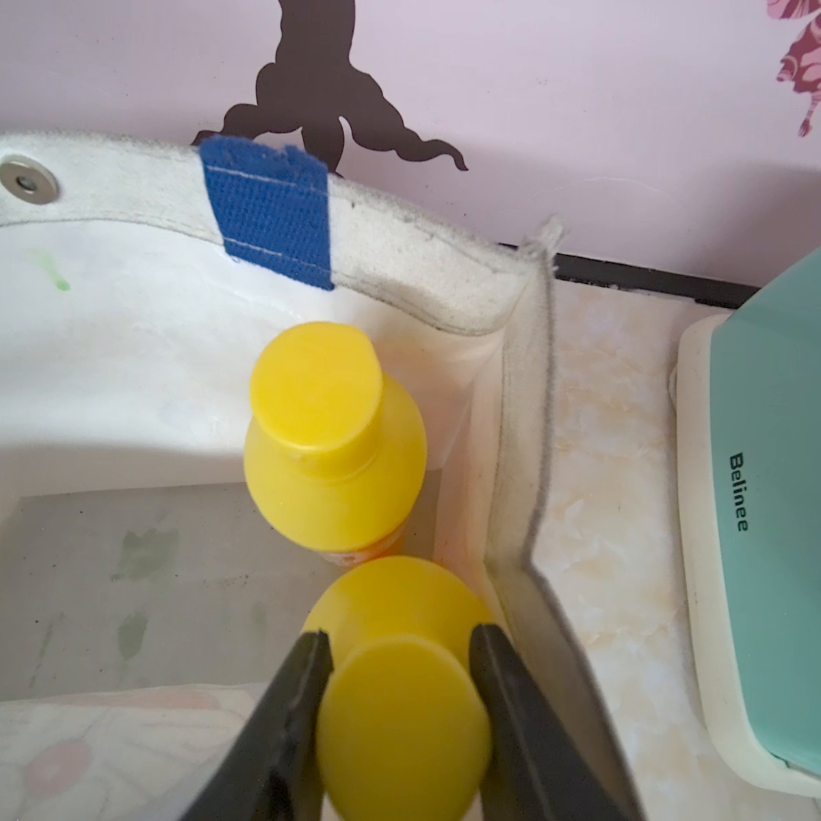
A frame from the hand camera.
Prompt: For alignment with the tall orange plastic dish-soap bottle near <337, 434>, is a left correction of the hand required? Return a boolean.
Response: true

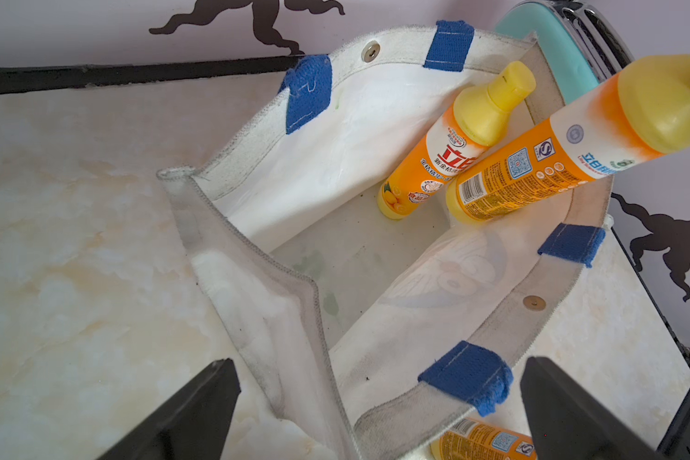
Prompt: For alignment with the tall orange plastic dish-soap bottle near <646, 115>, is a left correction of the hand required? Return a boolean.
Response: false

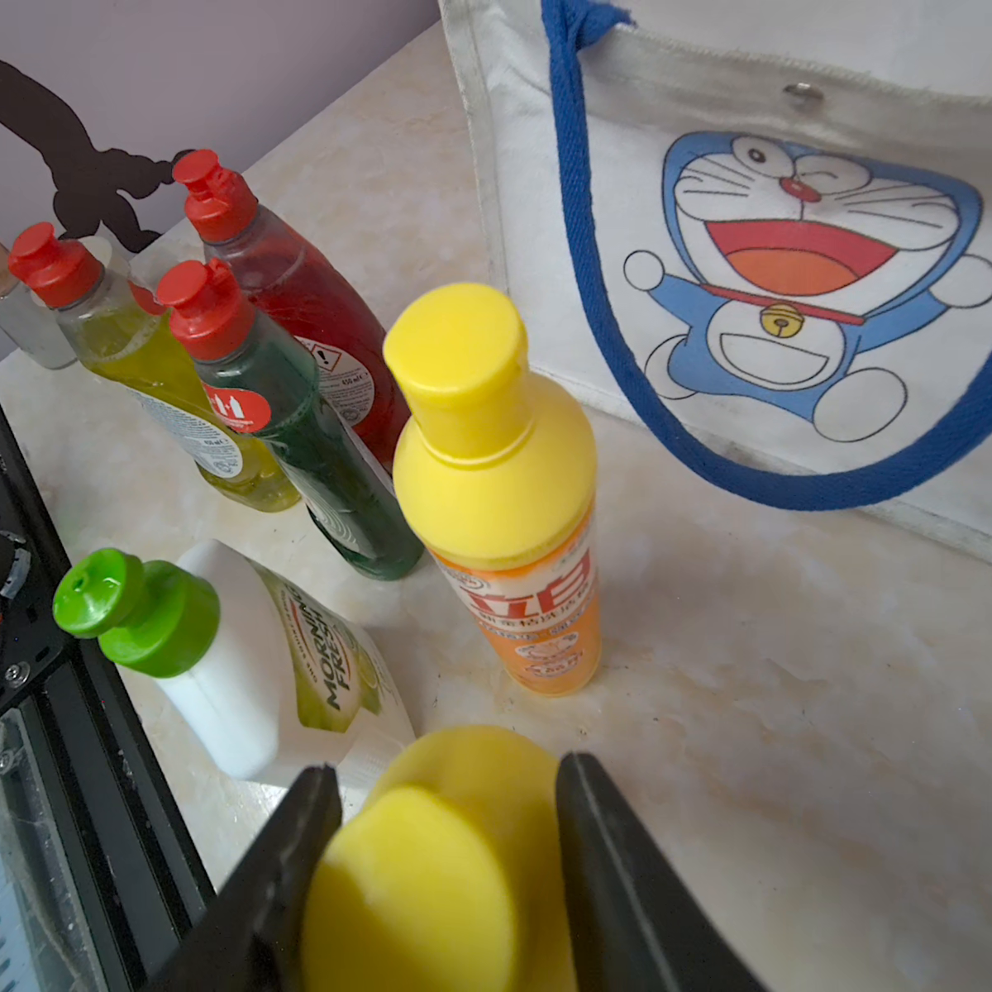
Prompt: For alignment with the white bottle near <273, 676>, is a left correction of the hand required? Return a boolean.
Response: true

